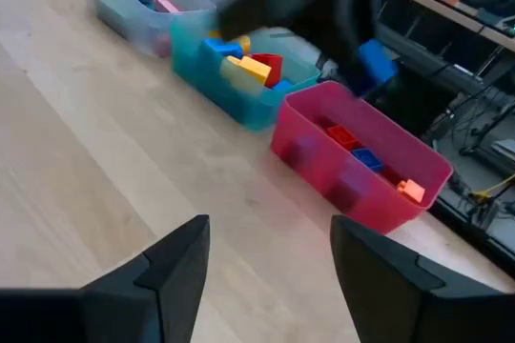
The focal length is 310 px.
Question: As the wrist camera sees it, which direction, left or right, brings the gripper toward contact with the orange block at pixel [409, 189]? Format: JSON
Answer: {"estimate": "right"}

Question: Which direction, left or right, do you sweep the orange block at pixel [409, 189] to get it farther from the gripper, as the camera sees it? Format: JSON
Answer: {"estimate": "right"}

